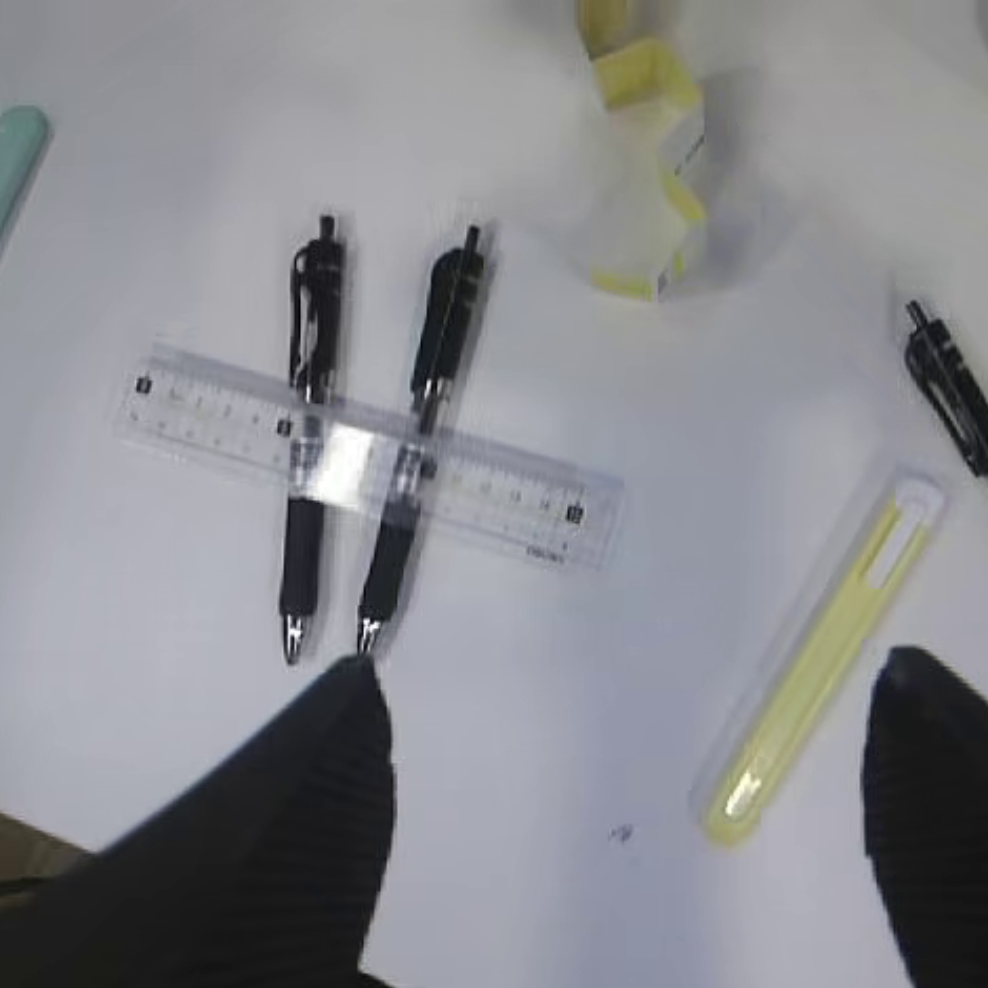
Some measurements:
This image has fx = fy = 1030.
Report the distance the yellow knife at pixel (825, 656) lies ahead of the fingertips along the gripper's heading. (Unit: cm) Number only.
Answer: 16.7
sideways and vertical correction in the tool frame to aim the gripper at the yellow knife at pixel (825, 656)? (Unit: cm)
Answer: right 6.7 and down 11.5
